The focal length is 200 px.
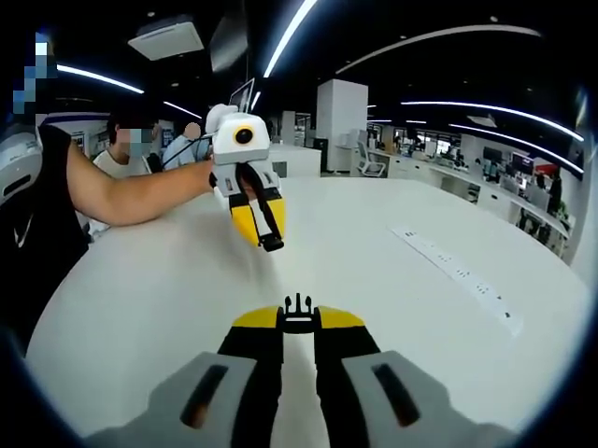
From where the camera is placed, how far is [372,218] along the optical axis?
377mm

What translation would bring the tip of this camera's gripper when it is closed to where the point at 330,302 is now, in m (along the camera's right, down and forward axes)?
(0.020, 0.023, 0.053)

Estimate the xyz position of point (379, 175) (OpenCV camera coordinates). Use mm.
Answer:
(1346, -769, 2989)

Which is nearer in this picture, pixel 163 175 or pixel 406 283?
pixel 406 283

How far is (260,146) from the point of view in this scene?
0.799 ft

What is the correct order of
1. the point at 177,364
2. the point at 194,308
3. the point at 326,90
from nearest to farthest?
the point at 177,364, the point at 194,308, the point at 326,90

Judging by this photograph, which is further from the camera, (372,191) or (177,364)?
(372,191)

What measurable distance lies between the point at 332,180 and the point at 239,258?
526 mm

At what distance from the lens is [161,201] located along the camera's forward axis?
31.2 cm

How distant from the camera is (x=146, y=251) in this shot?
239 millimetres

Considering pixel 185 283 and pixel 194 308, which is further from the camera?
pixel 185 283

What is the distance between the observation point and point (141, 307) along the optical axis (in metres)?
0.145

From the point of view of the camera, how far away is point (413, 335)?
0.440ft

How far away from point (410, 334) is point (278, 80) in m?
5.803

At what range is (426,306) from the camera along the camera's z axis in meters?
0.163

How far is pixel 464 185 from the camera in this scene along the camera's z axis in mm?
2170

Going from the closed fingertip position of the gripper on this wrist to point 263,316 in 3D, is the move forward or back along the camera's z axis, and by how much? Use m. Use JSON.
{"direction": "back", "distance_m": 0.032}

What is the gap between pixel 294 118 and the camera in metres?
5.215

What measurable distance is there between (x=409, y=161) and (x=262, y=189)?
2744mm

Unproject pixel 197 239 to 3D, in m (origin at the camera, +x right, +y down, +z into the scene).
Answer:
(-0.159, 0.027, 0.286)

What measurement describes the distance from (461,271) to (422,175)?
8.134 ft

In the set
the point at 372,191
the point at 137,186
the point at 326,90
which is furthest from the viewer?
the point at 326,90

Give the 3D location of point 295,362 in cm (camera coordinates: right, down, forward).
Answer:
(-0.2, 10.5, 12.1)

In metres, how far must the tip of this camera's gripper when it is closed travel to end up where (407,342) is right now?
0.098

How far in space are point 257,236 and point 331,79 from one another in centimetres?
527.9

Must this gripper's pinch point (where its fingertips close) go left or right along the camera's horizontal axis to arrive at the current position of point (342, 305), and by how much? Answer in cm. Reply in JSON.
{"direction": "right", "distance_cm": 3.2}

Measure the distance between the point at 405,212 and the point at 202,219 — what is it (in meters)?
0.448
